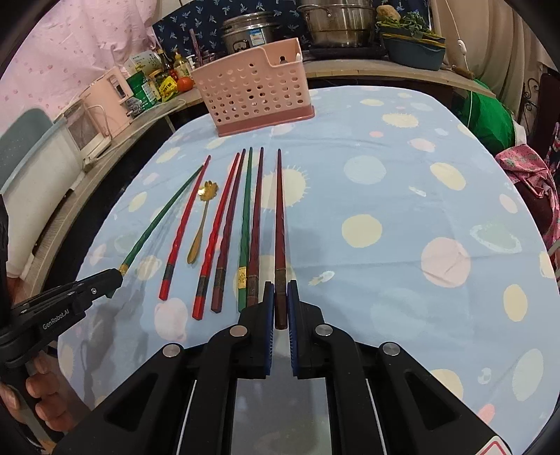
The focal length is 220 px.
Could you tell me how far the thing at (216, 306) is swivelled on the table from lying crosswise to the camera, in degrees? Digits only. 79
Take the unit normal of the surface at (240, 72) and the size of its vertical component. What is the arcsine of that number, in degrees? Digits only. 1
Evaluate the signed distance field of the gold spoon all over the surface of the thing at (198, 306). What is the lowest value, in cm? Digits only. 1.3
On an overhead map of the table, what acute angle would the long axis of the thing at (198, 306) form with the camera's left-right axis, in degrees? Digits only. 74
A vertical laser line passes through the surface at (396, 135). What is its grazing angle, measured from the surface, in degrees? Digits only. 90
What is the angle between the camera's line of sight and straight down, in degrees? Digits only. 41
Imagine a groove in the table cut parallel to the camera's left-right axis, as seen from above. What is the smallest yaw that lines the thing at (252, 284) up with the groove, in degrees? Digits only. 84
